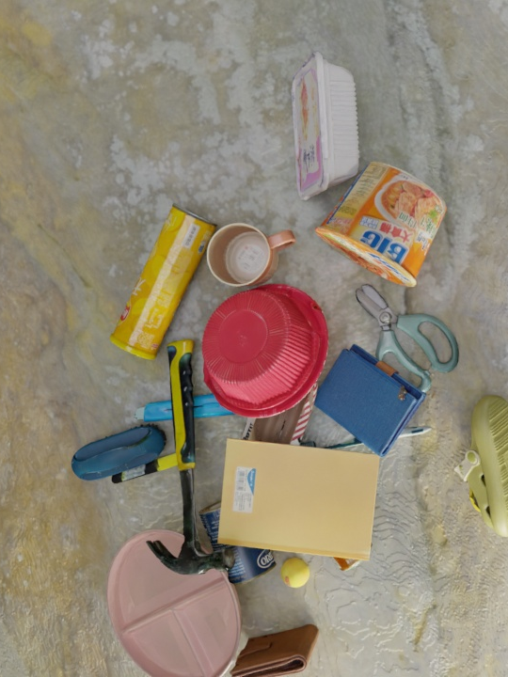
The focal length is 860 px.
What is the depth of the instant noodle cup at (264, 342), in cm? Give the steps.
Edges: (265, 284), (264, 418)
Actual span across the view ≈ 17.9 cm
Span in the image = √((265 − 264)² + (418 − 284)²) = 134 px
Distance from the camera = focal length × actual span / span in the image = 860 × 17.9 / 134 = 114.9 cm
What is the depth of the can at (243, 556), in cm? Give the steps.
Edges: (218, 502), (256, 577)
Actual span across the view ≈ 11.7 cm
Span in the image = √((256 − 218)² + (577 − 502)²) = 84 px
Distance from the camera = focal length × actual span / span in the image = 860 × 11.7 / 84 = 119.8 cm
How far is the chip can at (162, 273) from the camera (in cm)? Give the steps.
Edges: (194, 214), (128, 353)
Actual span across the view ≈ 21.5 cm
Span in the image = √((194 − 128)² + (353 − 214)²) = 154 px
Distance from the camera = focal length × actual span / span in the image = 860 × 21.5 / 154 = 120.1 cm
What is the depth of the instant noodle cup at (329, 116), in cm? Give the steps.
Edges: (317, 52), (325, 190)
Actual span across the view ≈ 18.3 cm
Span in the image = √((325 − 317)² + (190 − 52)²) = 138 px
Distance from the camera = focal length × actual span / span in the image = 860 × 18.3 / 138 = 114.0 cm
